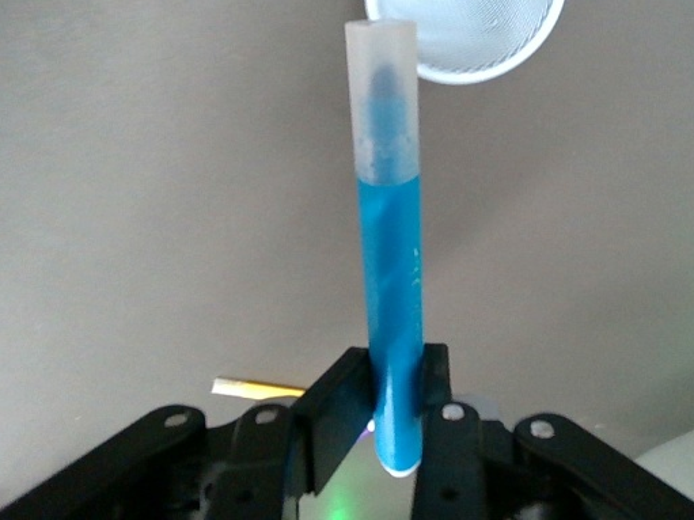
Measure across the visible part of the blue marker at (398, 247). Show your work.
Actual size ≈ 1.4 cm
Edge pixels: (363, 248), (420, 247)
Size in the image = sqrt((420 - 363)^2 + (248 - 247)^2) = 57 px
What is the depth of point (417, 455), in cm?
15.5
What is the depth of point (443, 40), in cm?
28.5
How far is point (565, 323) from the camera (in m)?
0.59
